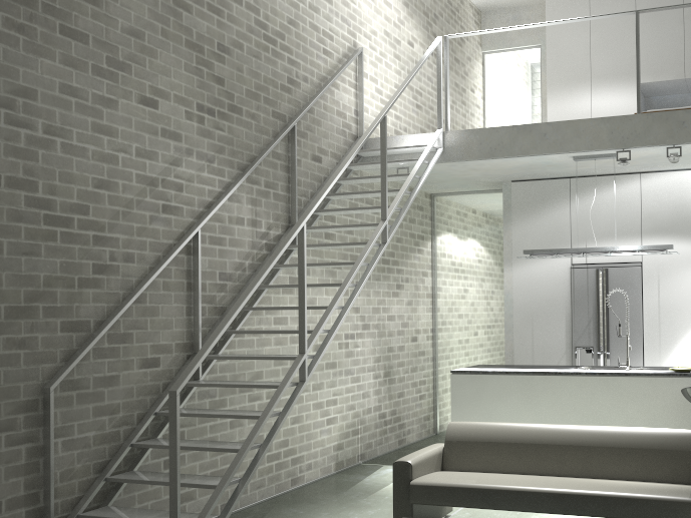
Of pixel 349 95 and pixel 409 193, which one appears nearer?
pixel 409 193

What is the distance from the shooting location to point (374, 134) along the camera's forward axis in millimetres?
9545

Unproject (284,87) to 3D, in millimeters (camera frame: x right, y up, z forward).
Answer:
(-522, 1478, 7809)

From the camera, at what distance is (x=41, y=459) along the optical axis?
512 cm

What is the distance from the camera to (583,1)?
11.8 m

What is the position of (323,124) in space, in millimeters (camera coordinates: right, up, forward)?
(-201, 1261, 8459)

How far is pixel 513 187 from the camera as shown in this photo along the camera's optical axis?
392 inches

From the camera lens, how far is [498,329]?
10603 mm

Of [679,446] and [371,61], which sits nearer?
[679,446]

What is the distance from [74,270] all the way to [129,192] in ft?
2.38

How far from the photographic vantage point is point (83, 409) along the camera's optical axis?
544 cm

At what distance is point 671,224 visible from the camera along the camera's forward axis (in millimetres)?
9191

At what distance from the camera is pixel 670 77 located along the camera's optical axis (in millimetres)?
11303

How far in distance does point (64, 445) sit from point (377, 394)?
455 centimetres

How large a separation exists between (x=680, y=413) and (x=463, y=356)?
377cm

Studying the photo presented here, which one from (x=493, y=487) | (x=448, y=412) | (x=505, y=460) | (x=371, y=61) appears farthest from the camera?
(x=448, y=412)

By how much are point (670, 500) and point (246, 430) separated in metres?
3.34

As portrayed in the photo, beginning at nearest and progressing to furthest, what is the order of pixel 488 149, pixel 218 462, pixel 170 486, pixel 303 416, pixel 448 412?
pixel 170 486 → pixel 218 462 → pixel 303 416 → pixel 488 149 → pixel 448 412

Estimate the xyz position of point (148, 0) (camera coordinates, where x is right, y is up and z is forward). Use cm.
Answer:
(-132, 174, 618)

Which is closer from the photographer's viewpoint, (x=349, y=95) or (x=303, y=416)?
(x=303, y=416)

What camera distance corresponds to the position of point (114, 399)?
5693mm

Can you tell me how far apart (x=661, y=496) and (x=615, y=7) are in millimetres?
8269

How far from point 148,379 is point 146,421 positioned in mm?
292
